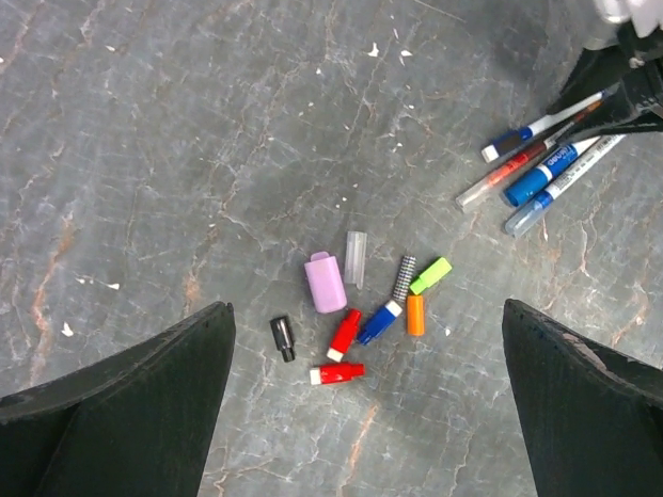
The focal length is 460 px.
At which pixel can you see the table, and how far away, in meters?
(73, 155), 0.360 meters

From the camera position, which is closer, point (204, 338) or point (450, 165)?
point (204, 338)

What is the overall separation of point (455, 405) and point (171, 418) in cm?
29.9

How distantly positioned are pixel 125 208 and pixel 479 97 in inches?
11.25

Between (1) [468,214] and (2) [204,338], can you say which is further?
(1) [468,214]

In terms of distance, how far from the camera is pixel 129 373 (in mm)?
91

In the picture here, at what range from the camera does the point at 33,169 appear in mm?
360

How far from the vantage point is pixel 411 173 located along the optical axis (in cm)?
35.8

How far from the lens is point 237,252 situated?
1.177ft

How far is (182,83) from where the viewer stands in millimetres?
359

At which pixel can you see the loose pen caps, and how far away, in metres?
(324, 283), 0.340 metres

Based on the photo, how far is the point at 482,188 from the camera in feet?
1.143

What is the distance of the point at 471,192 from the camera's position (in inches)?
13.69

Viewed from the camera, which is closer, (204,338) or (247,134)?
(204,338)

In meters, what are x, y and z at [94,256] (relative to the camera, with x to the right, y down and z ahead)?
(-0.176, 0.006, 0.359)

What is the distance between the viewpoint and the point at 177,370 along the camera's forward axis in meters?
0.108

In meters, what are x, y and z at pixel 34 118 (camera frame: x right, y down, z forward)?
(-0.219, -0.096, 0.360)

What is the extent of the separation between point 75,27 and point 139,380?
36.3cm

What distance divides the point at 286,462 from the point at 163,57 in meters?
0.323
